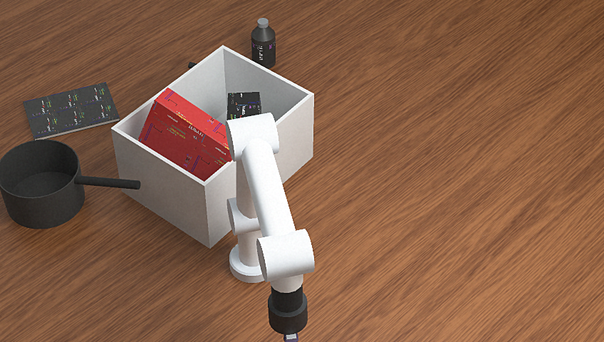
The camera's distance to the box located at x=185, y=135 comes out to 2.40 meters.
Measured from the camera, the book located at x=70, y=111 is 2.81 meters away.
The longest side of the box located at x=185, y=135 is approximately 0.22 meters.
